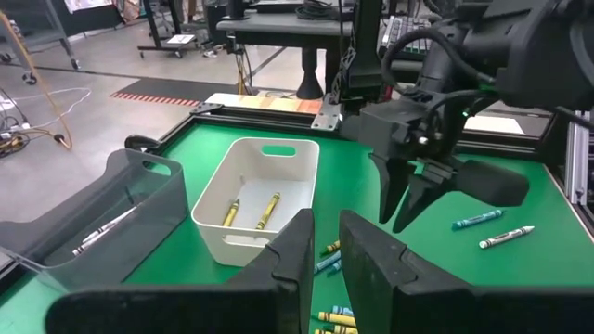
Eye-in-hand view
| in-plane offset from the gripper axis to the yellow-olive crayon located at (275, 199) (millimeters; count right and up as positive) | -50, -149 |
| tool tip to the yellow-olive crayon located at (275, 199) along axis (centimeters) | 33.2 |
